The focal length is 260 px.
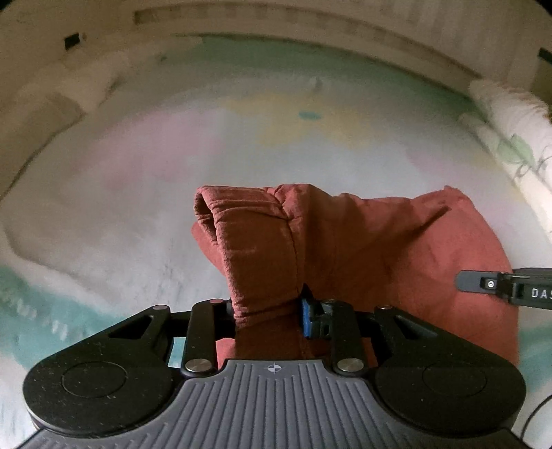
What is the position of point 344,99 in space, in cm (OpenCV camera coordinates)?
(17.9, -36.1, 58.9)

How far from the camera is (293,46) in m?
0.830

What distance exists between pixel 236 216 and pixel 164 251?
0.181 metres

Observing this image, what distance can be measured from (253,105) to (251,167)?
220mm

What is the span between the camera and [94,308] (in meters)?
0.217

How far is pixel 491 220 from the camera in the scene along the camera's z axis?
1.286ft

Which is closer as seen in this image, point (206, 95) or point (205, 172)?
point (205, 172)

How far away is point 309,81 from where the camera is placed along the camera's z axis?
63.6 cm

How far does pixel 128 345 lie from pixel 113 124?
0.552m

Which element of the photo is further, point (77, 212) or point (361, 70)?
point (361, 70)

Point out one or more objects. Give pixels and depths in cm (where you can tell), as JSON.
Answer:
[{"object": "rust-red pants", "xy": [345, 249]}, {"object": "pastel bedspread", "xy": [138, 193], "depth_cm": 32.4}]

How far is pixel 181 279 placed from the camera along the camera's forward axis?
10.19 inches

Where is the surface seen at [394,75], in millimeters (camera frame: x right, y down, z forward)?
(483, -663, 820)

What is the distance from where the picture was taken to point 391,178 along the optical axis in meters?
0.415

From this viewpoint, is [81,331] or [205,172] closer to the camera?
[81,331]

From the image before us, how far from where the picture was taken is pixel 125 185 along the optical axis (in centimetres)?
32.9

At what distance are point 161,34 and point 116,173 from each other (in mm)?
866

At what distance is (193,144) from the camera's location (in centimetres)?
40.6
